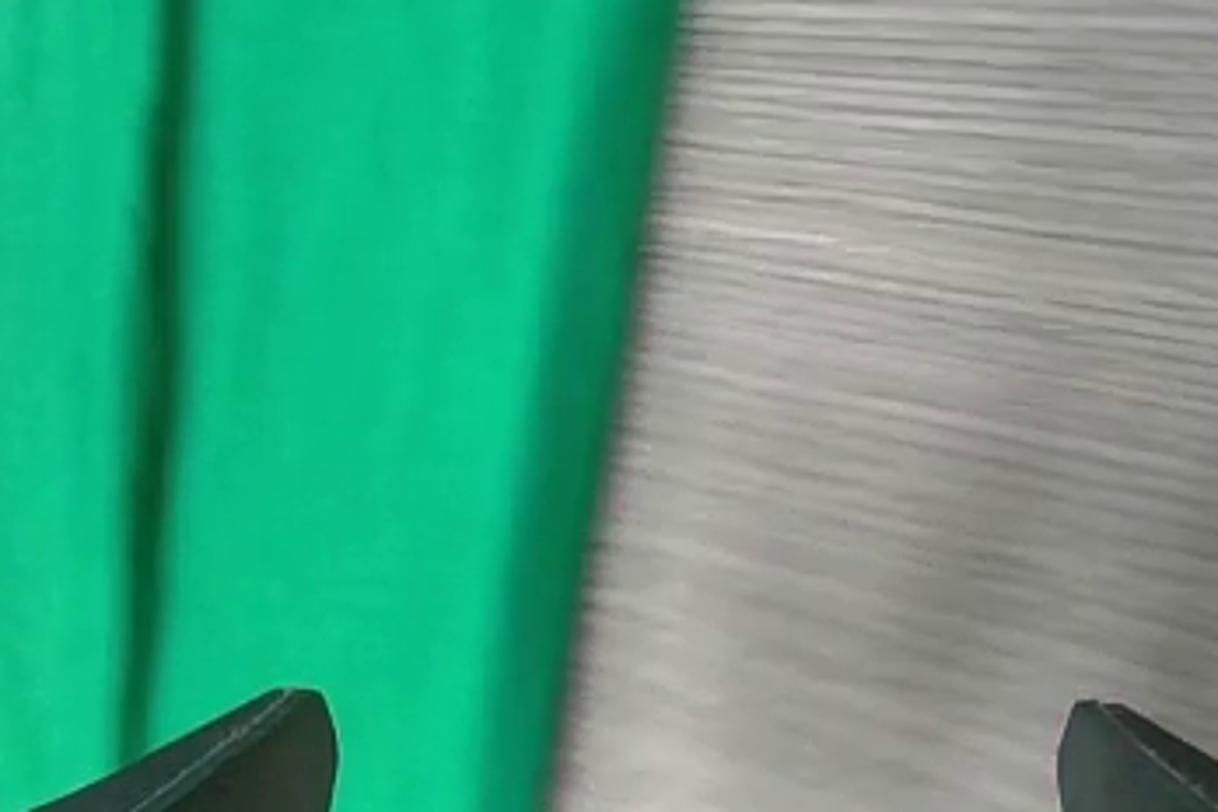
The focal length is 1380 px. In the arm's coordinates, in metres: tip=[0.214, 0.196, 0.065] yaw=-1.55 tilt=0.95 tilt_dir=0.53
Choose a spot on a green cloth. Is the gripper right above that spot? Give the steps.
Green cloth: pixel (292, 22)
Where the gripper would land: (895, 678)
Error right in the picture ≈ -0.115 m
Error up in the picture ≈ 0.106 m
Picture right, in the arm's axes = (cos(yaw), sin(yaw)) = (cos(-1.55), sin(-1.55)) = (0.021, -1.000)
Picture up, in the arm's axes = (-sin(yaw), cos(yaw)) = (1.000, 0.021)
Move = error right × picture right + error up × picture up = -0.115 × (0.021, -1.000) + 0.106 × (1.000, 0.021) = (0.104, 0.117) m
Goal = tip + move = (0.214, 0.196) + (0.104, 0.117) = (0.318, 0.313) m
Distance to move = √(0.104² + 0.117²) = 0.157 m
Lined up (within 0.02 m)? 0.157 ≥ 0.02, so no
